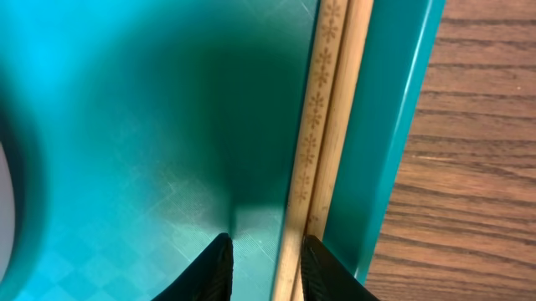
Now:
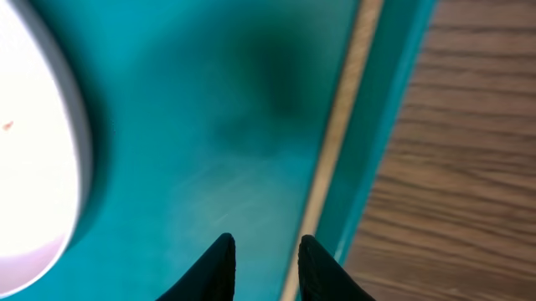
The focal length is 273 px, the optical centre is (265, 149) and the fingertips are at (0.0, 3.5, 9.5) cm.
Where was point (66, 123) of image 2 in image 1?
out of view
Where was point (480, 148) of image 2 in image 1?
[514, 140]
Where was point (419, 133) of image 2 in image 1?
[439, 126]
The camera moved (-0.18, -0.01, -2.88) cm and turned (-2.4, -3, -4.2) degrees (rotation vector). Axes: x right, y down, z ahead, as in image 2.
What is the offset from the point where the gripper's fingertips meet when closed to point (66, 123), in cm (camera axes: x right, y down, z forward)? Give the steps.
In image 1: out of view, so can't triangulate
Estimated depth ≈ 10.4 cm
Right of the camera = (x − centre x) × depth ÷ focal length = (66 − 265) × 10.4 ÷ 273 = -7.6 cm
Down from the camera = (y − centre y) × depth ÷ focal length = (123 − 149) × 10.4 ÷ 273 = -1.0 cm
From the fingertips = (right, down, depth) − fingertips = (-7.6, -1.0, 10.4) − (0.0, 3.5, 9.5) = (-7.6, -4.5, 0.9) cm
If I closed now, would that point be between the fingertips? no
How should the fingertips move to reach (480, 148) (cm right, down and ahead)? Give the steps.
In image 1: (514, 140)
Lens distortion: small
Without the rotation = (514, 140) rotated by (2.4, 3, 4.2) degrees = (542, 148)
Parallax in x = 542 − 480 = 62 px
Pixels from centre = 542 − 265 = 277 px
Depth = (focal length × move right − pixels from centre × move ahead) ÷ parallax = (273 × (-0.18) − 277 × (-2.88)) ÷ 62 = (-49.14 − (-797.76)) ÷ 62 = 748.62 ÷ 62 = 12.1 cm
Right of the camera ≈ 9.7 cm
Down from the camera ≈ 0.0 cm
From the fingertips = (right, down, depth) − fingertips = (9.7, 0.0, 12.1) − (0.0, 3.5, 9.5) = (9.7, -3.5, 2.6) cm
If I closed now, would that point be between the fingertips? no
